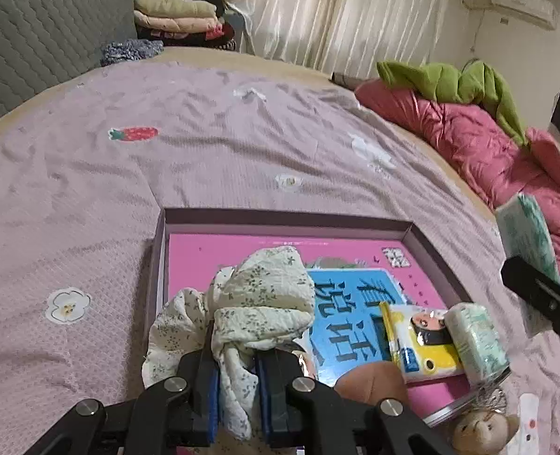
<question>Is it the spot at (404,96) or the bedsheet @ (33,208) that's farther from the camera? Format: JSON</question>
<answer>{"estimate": "spot at (404,96)"}</answer>
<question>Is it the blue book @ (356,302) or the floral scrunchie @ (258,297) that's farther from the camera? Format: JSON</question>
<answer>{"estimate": "blue book"}</answer>
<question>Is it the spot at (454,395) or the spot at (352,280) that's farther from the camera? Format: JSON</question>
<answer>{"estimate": "spot at (352,280)"}</answer>
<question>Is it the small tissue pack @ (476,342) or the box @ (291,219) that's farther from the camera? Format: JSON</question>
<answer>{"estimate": "box"}</answer>
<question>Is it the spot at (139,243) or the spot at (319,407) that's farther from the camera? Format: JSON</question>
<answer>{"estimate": "spot at (139,243)"}</answer>
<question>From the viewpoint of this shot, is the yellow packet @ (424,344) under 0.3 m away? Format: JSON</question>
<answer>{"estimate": true}</answer>
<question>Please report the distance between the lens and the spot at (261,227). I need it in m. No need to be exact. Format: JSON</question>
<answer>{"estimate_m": 0.29}</answer>
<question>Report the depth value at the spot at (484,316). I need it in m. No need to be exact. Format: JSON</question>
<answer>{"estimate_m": 0.22}</answer>
